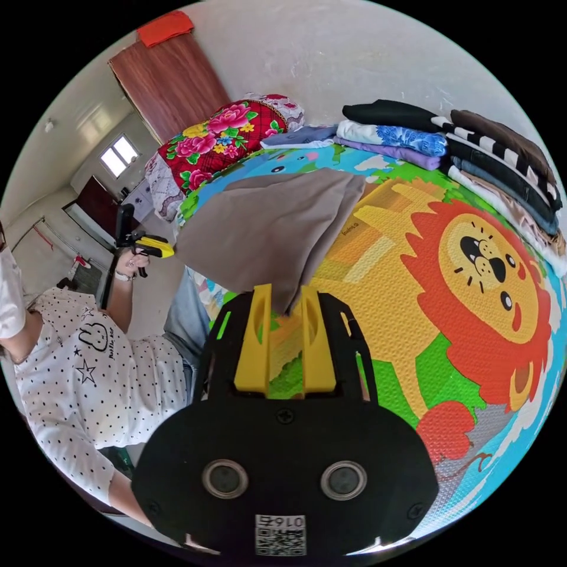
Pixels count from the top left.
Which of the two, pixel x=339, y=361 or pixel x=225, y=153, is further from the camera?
Pixel x=225, y=153.

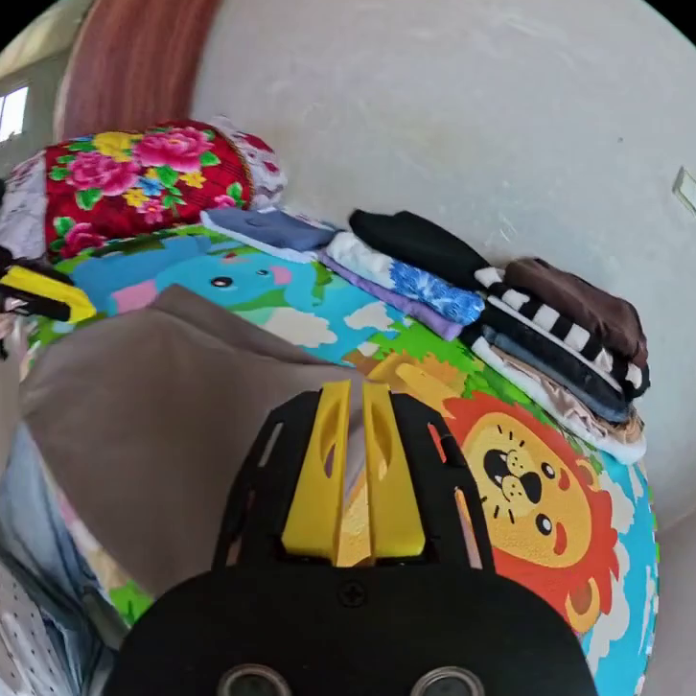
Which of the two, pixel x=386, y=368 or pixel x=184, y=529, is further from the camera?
Pixel x=386, y=368.

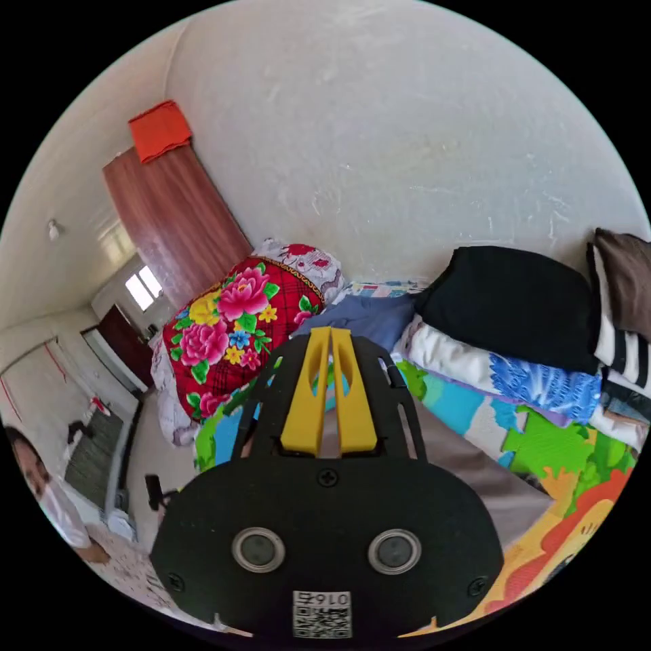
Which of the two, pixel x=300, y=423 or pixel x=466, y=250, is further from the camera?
Pixel x=466, y=250.

